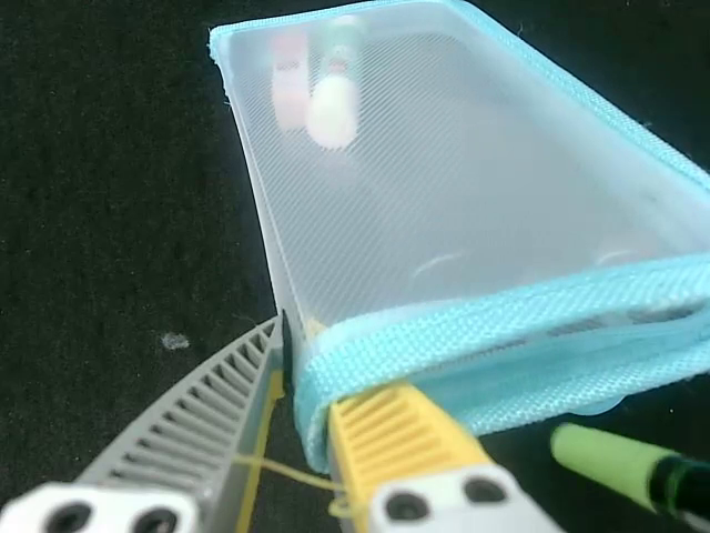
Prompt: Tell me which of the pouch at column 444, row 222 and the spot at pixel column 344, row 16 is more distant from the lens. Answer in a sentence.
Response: My answer is the spot at pixel column 344, row 16.

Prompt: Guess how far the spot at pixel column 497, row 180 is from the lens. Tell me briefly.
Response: Close to 23.6 cm.

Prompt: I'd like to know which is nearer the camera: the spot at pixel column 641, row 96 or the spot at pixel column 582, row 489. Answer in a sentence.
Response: That would be the spot at pixel column 582, row 489.

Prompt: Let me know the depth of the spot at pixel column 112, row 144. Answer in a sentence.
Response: It's roughly 31.0 cm from the lens.

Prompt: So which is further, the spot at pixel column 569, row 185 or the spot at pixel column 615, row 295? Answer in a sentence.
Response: I'd go with the spot at pixel column 569, row 185.

